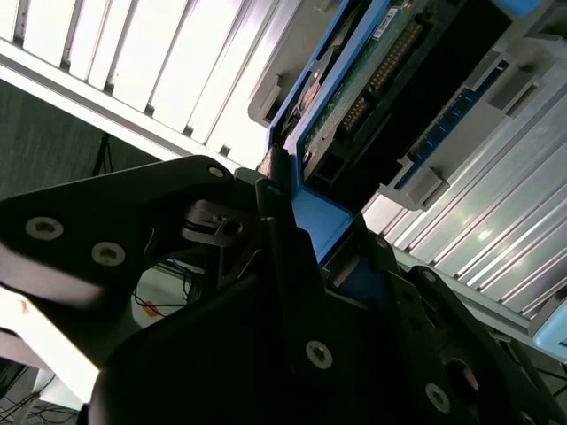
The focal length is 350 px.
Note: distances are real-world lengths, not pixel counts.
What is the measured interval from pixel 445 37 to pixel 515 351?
0.315 feet

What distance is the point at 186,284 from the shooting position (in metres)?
1.32

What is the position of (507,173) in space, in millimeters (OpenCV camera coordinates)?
(230, -38, 356)

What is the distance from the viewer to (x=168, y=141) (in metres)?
0.35

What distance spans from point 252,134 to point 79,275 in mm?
290

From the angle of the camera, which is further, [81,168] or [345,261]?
[81,168]

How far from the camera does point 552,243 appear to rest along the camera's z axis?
1.313 feet

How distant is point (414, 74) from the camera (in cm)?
10.7

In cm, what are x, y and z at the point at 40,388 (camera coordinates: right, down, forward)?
(-120.7, 88.7, 173.1)

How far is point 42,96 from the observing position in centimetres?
32.3

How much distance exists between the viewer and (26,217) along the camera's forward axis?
0.221 feet

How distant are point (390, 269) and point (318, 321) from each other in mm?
48

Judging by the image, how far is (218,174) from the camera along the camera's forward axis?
0.11m

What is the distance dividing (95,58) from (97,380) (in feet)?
1.08

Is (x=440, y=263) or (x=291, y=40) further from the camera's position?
(x=440, y=263)

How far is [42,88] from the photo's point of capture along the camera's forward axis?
1.042 ft

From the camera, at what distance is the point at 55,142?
1.18 metres

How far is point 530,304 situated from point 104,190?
53.6cm

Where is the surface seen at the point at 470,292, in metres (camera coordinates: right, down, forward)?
(0.239, 0.104, 0.442)

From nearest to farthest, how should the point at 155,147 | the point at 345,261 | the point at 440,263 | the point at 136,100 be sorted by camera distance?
the point at 345,261, the point at 136,100, the point at 155,147, the point at 440,263

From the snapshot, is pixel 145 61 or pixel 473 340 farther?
pixel 145 61

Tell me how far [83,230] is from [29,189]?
1.51 metres

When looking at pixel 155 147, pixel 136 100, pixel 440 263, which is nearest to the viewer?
pixel 136 100
